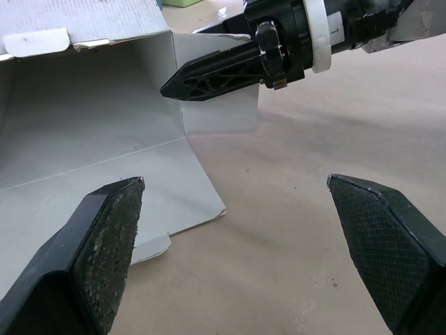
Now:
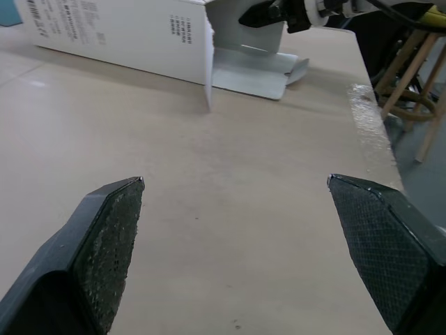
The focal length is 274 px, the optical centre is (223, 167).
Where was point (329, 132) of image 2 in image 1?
[438, 122]
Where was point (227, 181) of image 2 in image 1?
[324, 159]
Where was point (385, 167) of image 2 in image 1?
out of view
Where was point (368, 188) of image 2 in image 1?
on the gripper
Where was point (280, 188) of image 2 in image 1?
[379, 171]
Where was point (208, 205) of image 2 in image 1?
[305, 178]
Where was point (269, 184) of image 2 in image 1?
[367, 166]
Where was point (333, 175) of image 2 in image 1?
on the gripper
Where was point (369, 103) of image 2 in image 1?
out of view
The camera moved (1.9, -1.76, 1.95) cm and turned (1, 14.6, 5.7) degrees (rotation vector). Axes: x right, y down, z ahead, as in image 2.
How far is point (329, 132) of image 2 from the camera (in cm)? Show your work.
Same point in image 1: (438, 122)
Lens distortion: too large to triangulate
Depth by eye ~ 27.2 cm
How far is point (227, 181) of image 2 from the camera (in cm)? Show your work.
Same point in image 1: (324, 159)
Lens distortion: small
With the camera's turn undone = (324, 159) rotated by (-1, -14.6, -5.7) degrees = (249, 158)
Disparity in y = 158 - 181 = -23 px
Pixels from centre = 158 - 167 = -9 px
Depth = (focal length * move down - pixels from centre * move ahead) / disparity = (274 * (-1.76) - (-9) * 1.95) / (-23) = (-482.24 - (-17.55)) / (-23) = -464.69 / (-23) = 20.2 cm
